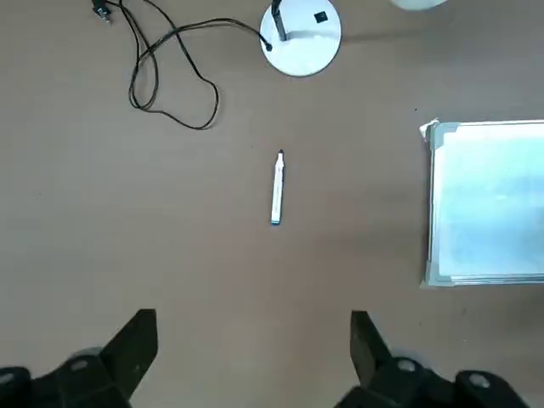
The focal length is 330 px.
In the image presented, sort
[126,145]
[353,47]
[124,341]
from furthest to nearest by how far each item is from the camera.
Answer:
[126,145] > [353,47] > [124,341]

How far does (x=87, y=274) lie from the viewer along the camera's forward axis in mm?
645

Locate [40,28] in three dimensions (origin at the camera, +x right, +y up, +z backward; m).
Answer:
(-0.420, 0.325, -0.590)

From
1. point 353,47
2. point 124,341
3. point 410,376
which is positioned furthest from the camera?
point 353,47

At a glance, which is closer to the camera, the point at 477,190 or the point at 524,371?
the point at 477,190

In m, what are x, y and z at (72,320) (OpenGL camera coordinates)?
(-0.405, -0.226, -0.659)

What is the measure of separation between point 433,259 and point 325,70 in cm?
39.4

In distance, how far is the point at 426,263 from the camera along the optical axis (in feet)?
2.007

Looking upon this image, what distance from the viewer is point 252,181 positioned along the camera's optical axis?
0.609 meters

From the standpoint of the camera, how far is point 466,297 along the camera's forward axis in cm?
62.0

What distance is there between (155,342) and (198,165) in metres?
0.500

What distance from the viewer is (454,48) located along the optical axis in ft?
1.853

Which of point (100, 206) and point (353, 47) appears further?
point (100, 206)

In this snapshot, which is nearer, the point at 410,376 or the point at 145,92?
the point at 410,376

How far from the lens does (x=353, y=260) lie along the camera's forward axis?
0.619 m

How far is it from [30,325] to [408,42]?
0.902 meters

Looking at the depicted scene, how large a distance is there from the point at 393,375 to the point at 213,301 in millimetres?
585

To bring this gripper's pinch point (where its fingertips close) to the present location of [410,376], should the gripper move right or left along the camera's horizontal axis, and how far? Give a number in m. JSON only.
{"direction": "right", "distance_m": 0.046}

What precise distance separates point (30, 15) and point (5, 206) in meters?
0.354

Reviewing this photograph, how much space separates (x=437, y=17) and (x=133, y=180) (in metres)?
0.612

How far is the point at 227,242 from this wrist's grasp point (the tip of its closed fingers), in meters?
0.476

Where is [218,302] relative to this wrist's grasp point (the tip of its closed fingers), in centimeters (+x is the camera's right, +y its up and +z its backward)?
(-9.9, -13.1, -48.4)

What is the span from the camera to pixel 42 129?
61.3 centimetres

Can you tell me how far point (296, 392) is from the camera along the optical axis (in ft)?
2.154

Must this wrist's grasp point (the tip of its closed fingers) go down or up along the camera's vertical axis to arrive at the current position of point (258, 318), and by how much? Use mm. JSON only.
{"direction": "down", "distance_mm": 163}

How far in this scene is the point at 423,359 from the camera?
638 millimetres

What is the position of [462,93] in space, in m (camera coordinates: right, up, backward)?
(0.332, 0.203, -0.573)
